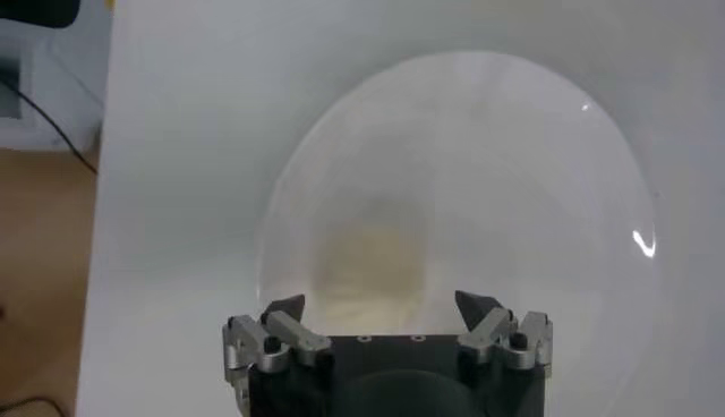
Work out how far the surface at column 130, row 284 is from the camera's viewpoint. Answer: 0.24 meters
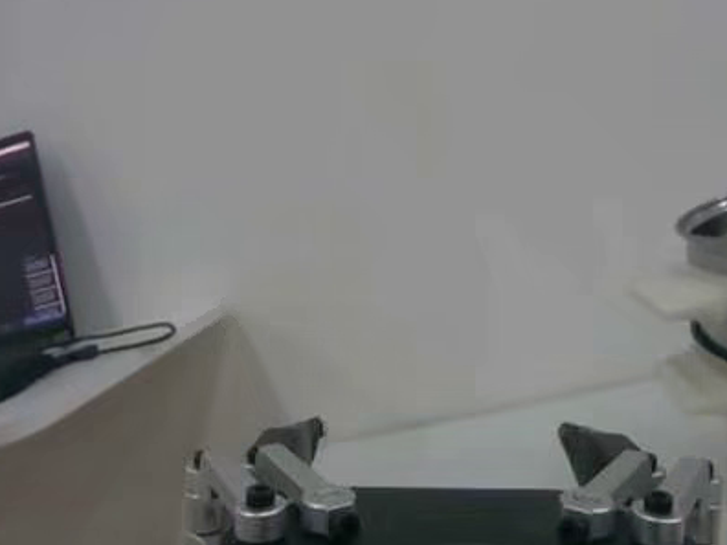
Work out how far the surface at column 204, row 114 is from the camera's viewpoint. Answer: 0.72 meters
